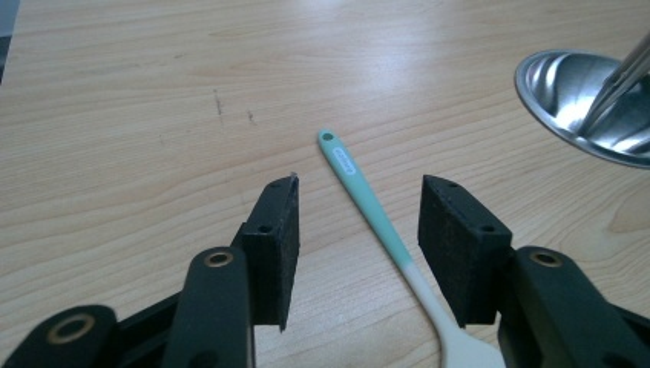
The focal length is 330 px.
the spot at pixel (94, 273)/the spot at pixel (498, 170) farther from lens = the spot at pixel (498, 170)
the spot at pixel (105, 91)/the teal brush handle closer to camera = the teal brush handle
